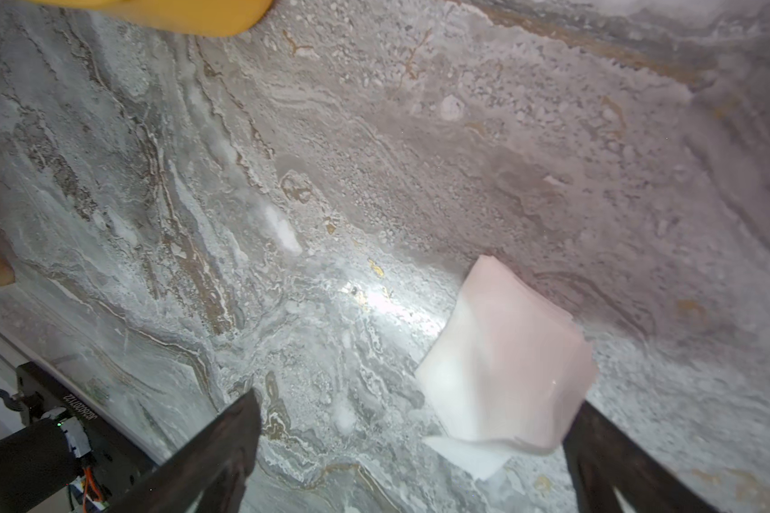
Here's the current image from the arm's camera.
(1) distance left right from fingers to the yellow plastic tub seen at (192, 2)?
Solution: left 9.2cm
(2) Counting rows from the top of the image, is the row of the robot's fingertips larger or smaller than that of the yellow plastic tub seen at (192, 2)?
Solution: larger
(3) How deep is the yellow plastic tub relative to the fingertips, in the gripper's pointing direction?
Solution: around 9.4cm
